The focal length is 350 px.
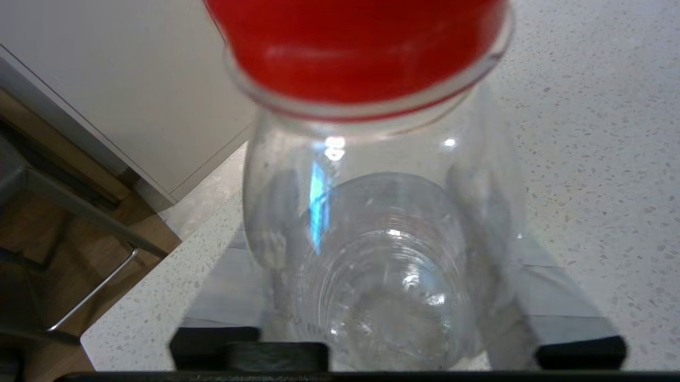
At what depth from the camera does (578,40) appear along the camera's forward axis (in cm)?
29.2

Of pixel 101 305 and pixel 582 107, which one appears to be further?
pixel 101 305

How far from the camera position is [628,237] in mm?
199

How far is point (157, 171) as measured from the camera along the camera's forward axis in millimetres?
1321

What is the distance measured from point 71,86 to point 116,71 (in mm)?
126

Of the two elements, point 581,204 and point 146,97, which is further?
point 146,97

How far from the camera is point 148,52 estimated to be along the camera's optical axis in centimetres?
108.8

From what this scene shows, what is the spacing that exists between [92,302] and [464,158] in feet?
4.908

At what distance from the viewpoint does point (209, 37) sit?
1194 mm

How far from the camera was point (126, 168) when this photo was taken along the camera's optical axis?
4.883 ft

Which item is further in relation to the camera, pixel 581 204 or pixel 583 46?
pixel 583 46

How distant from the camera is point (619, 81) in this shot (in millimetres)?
261

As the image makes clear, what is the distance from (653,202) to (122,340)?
35.2 cm

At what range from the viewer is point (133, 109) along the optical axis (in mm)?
1146

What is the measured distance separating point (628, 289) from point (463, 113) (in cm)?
15.8

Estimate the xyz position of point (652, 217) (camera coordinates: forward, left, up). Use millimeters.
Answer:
(202, -184, -14)

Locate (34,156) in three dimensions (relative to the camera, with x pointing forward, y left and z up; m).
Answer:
(1.256, 1.133, 0.138)
